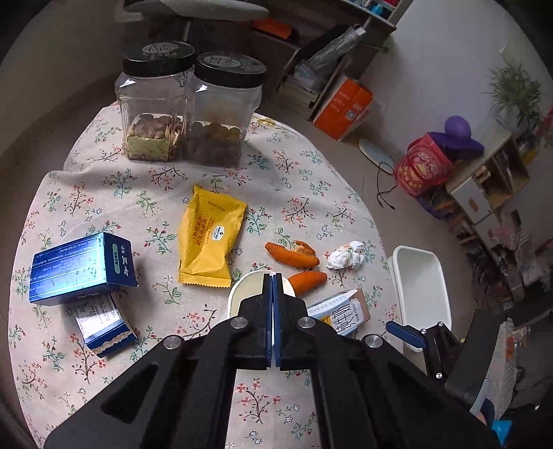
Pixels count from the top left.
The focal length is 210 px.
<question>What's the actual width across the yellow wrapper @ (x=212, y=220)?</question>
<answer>Somewhere near 6.7 cm.</answer>
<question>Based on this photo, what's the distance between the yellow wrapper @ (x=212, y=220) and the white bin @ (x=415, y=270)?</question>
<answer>Roughly 50.8 cm.</answer>
